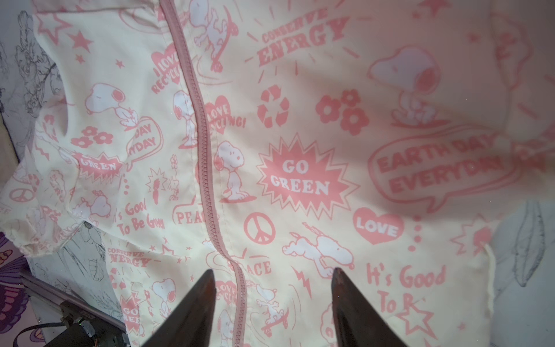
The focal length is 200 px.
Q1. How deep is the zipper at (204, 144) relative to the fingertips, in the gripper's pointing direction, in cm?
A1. 12 centimetres

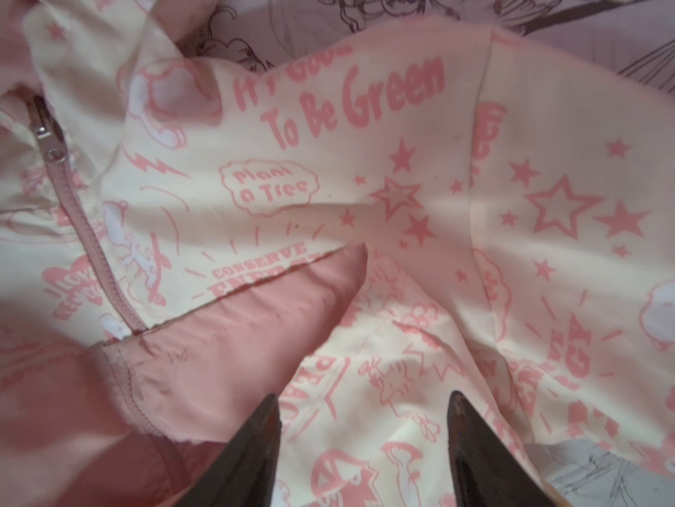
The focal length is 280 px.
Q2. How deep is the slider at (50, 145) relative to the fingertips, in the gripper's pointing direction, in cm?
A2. 10 centimetres

